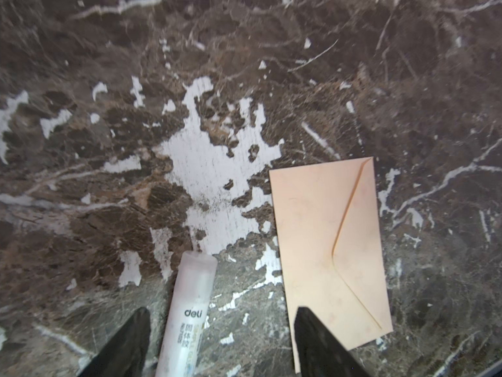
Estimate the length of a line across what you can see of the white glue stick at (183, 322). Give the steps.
Actual size ≈ 2.4 cm
Edge pixels: (167, 319), (203, 327)
Size in pixels = sqrt((203 - 167)^2 + (327 - 319)^2) = 37 px
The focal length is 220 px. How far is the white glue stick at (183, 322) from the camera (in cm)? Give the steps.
Distance = focal length * actual size / size in pixels = 220 * 2.4 / 37 = 14.3 cm
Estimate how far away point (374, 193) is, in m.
0.212
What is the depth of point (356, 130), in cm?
21.1
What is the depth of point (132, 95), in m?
0.155
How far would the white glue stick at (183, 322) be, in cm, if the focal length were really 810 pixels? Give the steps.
Distance = focal length * actual size / size in pixels = 810 * 2.4 / 37 = 52.5 cm
